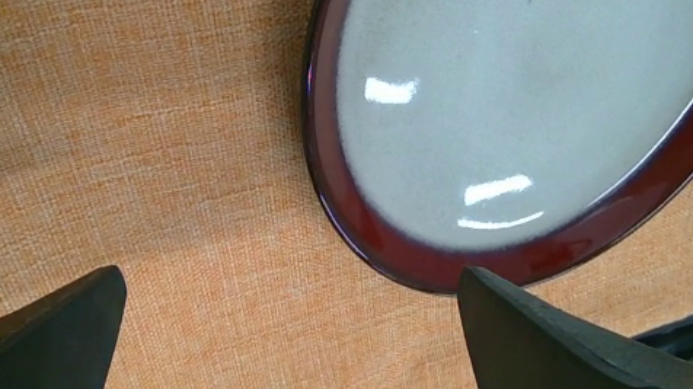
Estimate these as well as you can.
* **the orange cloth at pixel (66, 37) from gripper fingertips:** 9.1 cm.
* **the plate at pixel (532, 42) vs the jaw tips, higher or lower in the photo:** Higher.
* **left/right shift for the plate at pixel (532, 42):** Right 8.5 cm.
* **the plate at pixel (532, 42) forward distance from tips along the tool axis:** 9.2 cm.
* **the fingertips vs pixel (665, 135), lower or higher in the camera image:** Lower.
